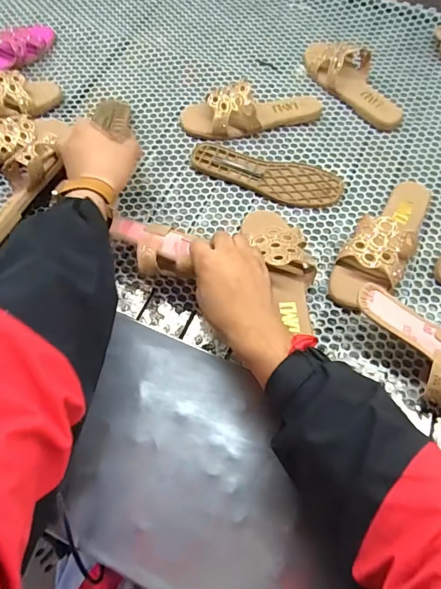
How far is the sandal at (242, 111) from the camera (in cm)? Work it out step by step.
Endpoints: (182, 128), (316, 98)
True size ≈ 23.5 cm
Size in the image = √((316 - 182)² + (128 - 98)²) = 137 px
Focal length ≈ 420 px
Depth = focal length × true size / size in the image = 420 × 23.5 / 137 = 72.0 cm
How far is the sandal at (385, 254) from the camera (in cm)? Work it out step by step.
Endpoints: (419, 184), (344, 308)
True size ≈ 20.7 cm
Size in the image = √((419 - 344)² + (308 - 184)²) = 145 px
Depth = focal length × true size / size in the image = 420 × 20.7 / 145 = 60.0 cm
